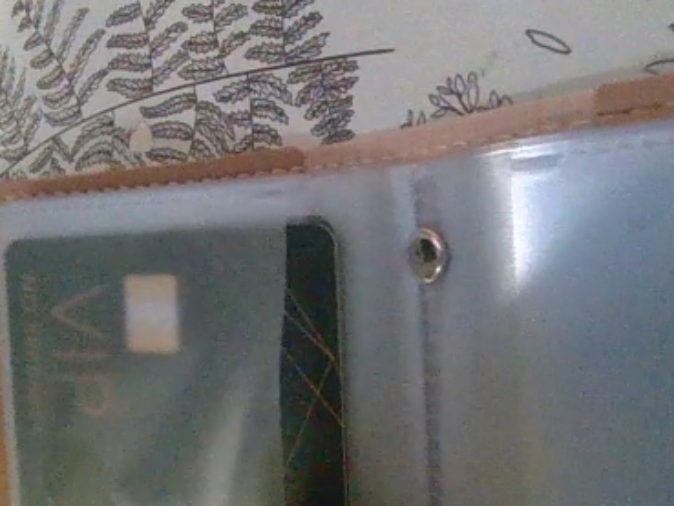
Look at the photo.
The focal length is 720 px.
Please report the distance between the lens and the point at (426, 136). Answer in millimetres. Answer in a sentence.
Measured from the camera, the point at (426, 136) is 90 millimeters away.
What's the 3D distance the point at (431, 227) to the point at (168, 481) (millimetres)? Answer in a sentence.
As the crow flies, the point at (431, 227) to the point at (168, 481) is 53 millimeters.
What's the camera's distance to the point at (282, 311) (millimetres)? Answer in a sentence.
The depth at the point at (282, 311) is 93 millimeters.
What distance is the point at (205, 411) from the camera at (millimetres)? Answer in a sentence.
The distance between the lens and the point at (205, 411) is 98 millimeters.
